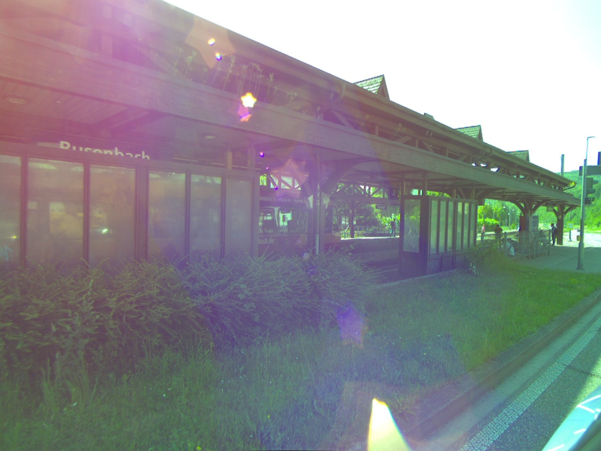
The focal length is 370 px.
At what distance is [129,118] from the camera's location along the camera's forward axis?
513 cm

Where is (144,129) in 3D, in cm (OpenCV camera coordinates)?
(-241, -143, 569)

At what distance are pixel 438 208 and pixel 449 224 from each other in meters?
0.82

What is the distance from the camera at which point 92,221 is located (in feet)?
14.1

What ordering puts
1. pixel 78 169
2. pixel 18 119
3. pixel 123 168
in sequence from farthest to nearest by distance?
pixel 18 119, pixel 123 168, pixel 78 169

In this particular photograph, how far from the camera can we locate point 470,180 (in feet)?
43.0

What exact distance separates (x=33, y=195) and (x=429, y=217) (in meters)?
9.24

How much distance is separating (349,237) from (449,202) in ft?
69.4

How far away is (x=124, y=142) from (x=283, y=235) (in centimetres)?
1331

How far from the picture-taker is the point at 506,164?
19.3m

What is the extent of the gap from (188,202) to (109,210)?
3.40 feet

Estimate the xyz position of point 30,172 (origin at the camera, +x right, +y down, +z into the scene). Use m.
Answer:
(-2.86, -0.54, 3.86)

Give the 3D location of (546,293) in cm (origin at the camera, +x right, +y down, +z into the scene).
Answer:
(479, 128, 742)

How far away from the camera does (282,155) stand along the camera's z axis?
8.14 m

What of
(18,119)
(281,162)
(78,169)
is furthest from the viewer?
(281,162)

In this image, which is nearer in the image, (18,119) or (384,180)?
(18,119)

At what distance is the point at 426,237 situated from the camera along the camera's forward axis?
10582 mm

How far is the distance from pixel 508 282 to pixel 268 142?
6.33m

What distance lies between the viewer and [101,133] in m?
5.58

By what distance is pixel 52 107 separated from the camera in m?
4.56

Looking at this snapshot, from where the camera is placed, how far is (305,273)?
18.1 ft

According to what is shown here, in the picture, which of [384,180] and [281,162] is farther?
[384,180]

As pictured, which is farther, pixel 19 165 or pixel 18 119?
pixel 18 119
